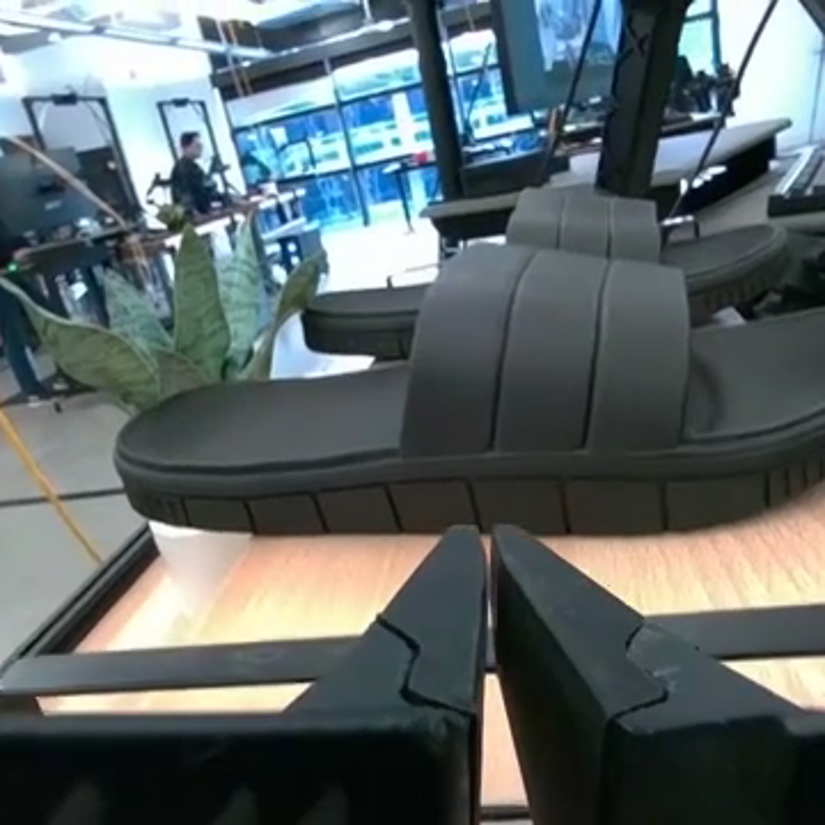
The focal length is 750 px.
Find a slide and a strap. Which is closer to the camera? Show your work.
Slide: at (576, 415), depth: about 19.2 cm
Strap: at (571, 218), depth: about 37.4 cm
Depths: 19.2 < 37.4
Answer: slide
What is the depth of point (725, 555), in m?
0.182
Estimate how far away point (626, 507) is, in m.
0.194
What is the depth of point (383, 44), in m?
4.451
